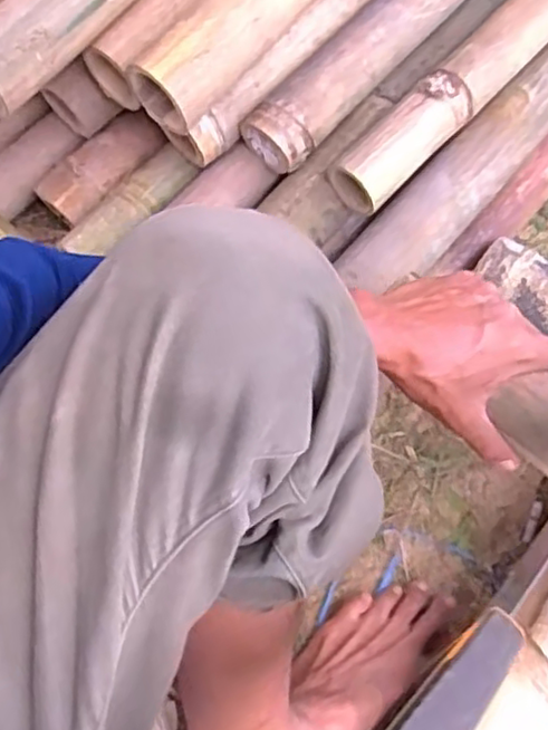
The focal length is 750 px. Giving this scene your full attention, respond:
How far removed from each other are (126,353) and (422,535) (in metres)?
0.459

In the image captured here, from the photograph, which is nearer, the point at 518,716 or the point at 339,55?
the point at 518,716

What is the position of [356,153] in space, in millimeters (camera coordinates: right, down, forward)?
(71, -182, 631)

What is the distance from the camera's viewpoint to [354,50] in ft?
2.136

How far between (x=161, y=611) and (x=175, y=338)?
0.128m

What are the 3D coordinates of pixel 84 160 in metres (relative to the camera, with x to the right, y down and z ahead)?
(-0.187, -0.204, 0.742)

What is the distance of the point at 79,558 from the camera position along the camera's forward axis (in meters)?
0.308

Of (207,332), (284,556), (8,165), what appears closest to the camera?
(207,332)

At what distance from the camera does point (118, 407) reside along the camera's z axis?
29.5cm

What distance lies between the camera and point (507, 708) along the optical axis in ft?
1.663

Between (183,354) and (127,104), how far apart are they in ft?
1.531

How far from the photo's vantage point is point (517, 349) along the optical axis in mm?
497

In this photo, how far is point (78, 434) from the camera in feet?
0.990

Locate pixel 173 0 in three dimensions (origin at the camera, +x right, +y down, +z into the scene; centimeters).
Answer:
(-8.7, -31.6, 63.7)

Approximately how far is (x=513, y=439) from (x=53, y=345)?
1.090ft

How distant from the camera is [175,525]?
12.25 inches

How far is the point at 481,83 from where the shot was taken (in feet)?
2.141

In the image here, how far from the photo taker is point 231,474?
0.298m

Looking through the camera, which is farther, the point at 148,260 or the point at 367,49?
the point at 367,49

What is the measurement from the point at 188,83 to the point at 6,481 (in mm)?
385

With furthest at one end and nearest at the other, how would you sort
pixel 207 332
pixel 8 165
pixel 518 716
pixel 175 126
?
1. pixel 8 165
2. pixel 175 126
3. pixel 518 716
4. pixel 207 332

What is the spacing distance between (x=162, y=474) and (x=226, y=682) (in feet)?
0.661

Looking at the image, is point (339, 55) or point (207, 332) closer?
point (207, 332)
